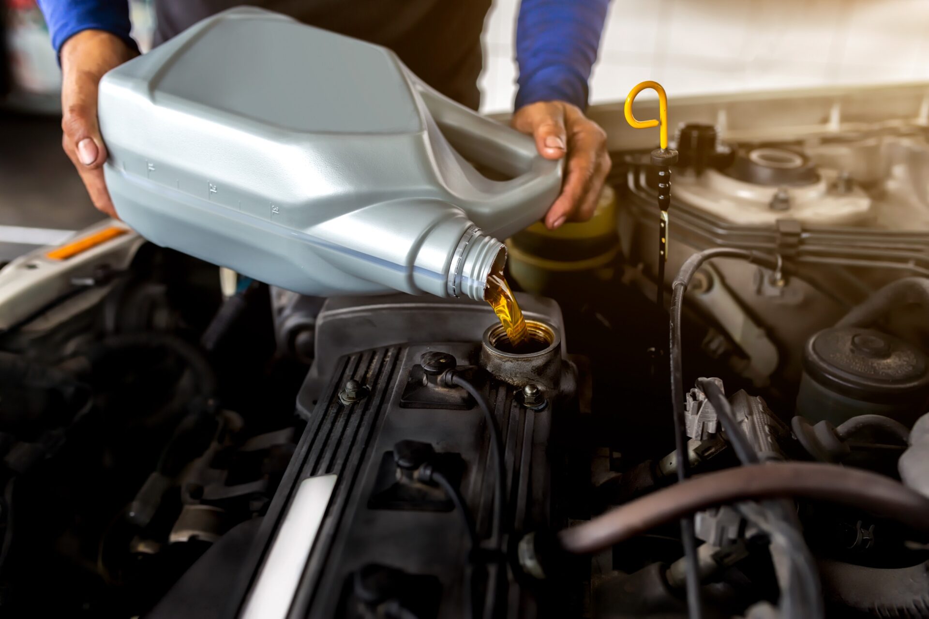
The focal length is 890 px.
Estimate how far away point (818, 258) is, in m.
0.630
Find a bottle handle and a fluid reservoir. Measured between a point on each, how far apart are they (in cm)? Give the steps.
Bottle handle: pixel (496, 156), depth ≈ 61.2 cm
Fluid reservoir: pixel (566, 251), depth ≈ 70.8 cm
Gap in the image plane ≈ 8.4 cm
Depth gap = 70.8 - 61.2 = 9.6 cm
Distance = √(gap in the image plane² + depth gap²) = √(8.4² + 9.6²) = 12.8 cm
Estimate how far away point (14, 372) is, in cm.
59.5
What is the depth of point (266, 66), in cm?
54.9
